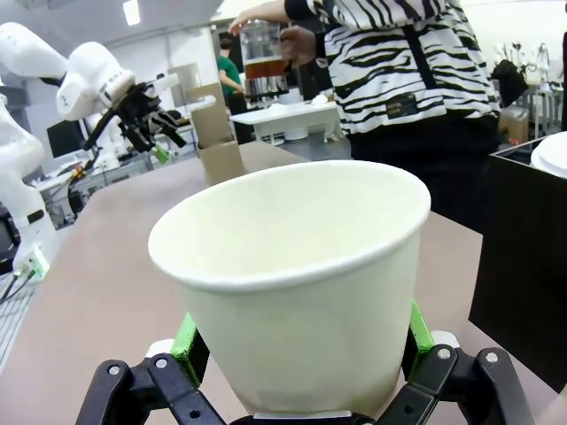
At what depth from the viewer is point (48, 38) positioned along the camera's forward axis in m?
3.09

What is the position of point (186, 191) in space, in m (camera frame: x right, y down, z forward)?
(-0.221, -0.063, 0.716)

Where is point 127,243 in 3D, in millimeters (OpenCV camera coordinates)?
(-268, 43, 510)

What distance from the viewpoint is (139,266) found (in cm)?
43.0

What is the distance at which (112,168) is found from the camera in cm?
204.2

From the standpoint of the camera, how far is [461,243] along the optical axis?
33.4 cm

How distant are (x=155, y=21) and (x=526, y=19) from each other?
271.37 inches

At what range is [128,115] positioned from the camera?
1.951 ft

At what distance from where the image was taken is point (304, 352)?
75 mm

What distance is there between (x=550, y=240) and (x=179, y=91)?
673.9cm

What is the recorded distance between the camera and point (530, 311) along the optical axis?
167mm

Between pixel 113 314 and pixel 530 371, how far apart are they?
1.353ft

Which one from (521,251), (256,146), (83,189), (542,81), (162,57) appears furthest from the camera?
(162,57)

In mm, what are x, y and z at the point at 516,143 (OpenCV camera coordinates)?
(3244, -1044, 3571)

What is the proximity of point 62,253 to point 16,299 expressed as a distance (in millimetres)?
377

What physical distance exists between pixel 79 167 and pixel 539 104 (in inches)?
219.82

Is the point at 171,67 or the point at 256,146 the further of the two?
the point at 171,67

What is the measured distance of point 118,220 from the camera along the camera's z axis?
2.092 feet

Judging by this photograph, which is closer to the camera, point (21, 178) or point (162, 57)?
point (21, 178)

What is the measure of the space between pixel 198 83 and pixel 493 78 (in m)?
5.33

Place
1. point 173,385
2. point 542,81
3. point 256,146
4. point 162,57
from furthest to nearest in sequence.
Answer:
1. point 162,57
2. point 542,81
3. point 256,146
4. point 173,385

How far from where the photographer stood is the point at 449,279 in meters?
0.29

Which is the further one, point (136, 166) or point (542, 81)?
point (542, 81)
